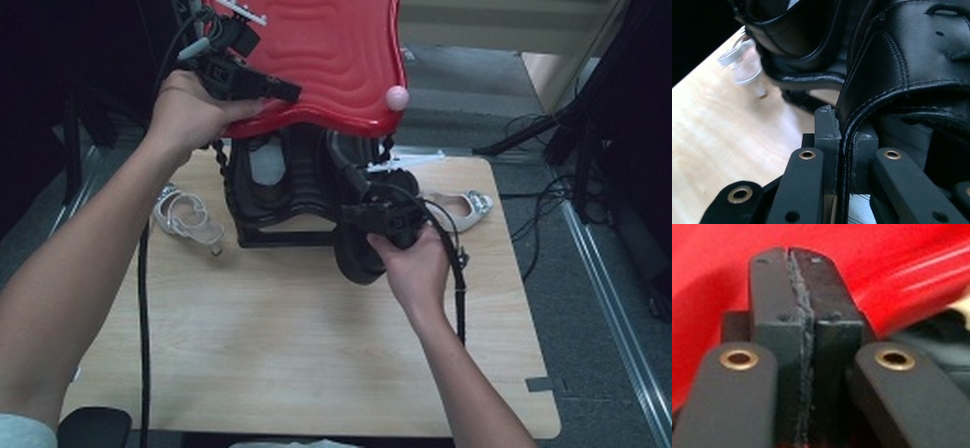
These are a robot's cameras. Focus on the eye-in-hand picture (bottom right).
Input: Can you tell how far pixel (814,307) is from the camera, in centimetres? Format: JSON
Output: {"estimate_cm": 8.8}
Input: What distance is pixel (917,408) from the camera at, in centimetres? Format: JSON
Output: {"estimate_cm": 6.8}
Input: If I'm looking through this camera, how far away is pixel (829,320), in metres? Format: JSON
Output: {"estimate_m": 0.084}
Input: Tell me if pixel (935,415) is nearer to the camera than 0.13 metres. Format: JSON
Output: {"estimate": true}
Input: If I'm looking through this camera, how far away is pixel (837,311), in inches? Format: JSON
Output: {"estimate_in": 3.4}
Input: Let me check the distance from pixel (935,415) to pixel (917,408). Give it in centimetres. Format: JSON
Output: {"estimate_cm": 0.2}
